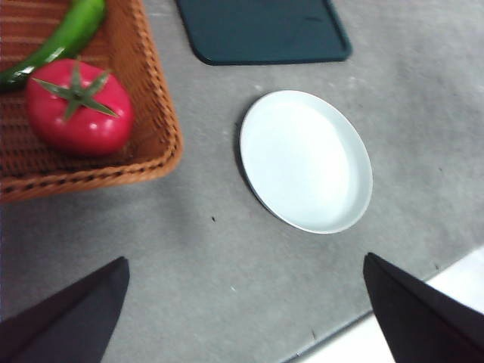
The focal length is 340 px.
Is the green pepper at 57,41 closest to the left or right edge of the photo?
left
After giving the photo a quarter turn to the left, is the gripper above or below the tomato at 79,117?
above
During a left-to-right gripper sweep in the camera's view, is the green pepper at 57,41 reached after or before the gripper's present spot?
before
